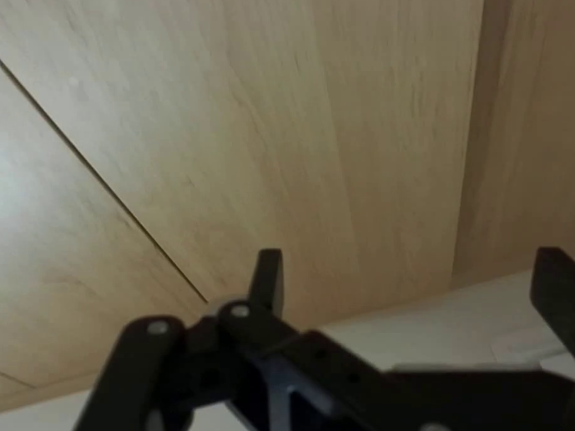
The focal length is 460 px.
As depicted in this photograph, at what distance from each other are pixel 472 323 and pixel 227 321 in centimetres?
76.9

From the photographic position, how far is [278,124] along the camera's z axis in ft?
1.499

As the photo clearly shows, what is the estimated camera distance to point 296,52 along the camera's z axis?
399mm

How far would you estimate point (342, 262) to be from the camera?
26.48 inches

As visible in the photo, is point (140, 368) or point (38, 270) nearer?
point (140, 368)

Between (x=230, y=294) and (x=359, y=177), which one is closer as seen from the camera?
(x=359, y=177)

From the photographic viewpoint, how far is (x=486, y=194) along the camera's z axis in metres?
0.634

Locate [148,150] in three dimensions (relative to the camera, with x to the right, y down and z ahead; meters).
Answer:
(-0.135, -0.064, 0.463)

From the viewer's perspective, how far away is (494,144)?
0.558 metres

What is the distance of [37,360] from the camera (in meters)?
0.769

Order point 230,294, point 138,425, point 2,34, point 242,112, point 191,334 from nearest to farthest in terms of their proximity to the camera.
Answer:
point 138,425
point 191,334
point 2,34
point 242,112
point 230,294

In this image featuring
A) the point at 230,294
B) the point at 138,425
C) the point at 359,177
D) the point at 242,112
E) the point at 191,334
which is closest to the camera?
the point at 138,425

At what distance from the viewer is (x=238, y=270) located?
65.0cm

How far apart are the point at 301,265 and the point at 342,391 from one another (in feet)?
1.916

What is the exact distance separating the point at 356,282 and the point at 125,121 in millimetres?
438

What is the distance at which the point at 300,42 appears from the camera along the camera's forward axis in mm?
392

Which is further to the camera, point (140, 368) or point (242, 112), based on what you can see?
point (242, 112)

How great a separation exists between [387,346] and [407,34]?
1.829ft

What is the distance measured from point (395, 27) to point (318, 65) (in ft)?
0.239

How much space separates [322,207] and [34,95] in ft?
1.036

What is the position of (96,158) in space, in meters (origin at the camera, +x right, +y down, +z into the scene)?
(-0.183, -0.055, 0.461)

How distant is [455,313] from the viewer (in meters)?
0.799

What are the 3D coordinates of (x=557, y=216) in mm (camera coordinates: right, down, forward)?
(432, 2, 709)
